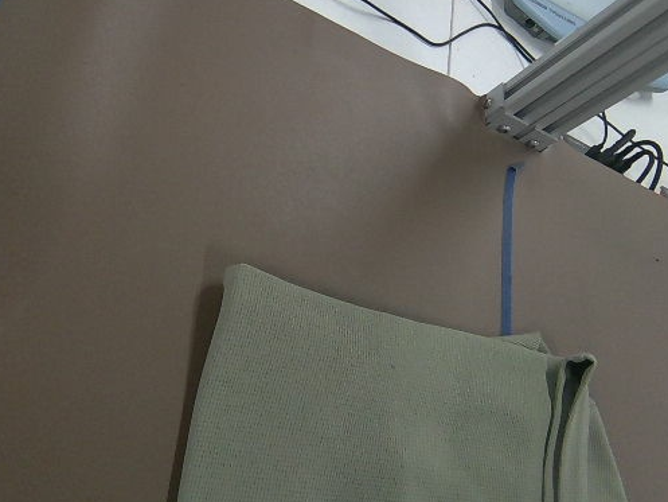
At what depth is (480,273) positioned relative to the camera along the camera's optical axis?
476mm

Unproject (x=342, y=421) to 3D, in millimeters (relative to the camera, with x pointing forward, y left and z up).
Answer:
(376, -5, -102)

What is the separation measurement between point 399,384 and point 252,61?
242 millimetres

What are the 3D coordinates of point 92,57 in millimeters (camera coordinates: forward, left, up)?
(373, 147, 118)

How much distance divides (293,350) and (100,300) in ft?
0.378

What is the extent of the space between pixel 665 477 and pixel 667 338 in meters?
0.122

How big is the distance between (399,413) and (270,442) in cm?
9.1

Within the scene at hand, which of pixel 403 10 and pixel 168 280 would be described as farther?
pixel 403 10

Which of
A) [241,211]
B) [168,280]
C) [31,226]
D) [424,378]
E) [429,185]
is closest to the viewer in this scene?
[31,226]

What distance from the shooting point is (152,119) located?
380mm

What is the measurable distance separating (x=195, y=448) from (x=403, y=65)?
34.0 centimetres

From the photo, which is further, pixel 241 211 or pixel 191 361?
pixel 241 211

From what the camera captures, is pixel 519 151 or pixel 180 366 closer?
pixel 180 366

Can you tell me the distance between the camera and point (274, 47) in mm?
448

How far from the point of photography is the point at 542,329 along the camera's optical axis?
49.0 centimetres

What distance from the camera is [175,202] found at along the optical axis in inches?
14.55

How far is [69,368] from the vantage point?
1.021 ft

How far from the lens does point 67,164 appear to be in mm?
344

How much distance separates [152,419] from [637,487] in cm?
37.2

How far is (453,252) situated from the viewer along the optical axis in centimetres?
47.0

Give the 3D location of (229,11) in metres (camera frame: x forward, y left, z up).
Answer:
(0.438, 0.075, 0.170)

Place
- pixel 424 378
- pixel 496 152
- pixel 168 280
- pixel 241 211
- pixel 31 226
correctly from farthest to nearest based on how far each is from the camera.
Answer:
1. pixel 496 152
2. pixel 424 378
3. pixel 241 211
4. pixel 168 280
5. pixel 31 226

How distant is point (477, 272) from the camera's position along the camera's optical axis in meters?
0.475
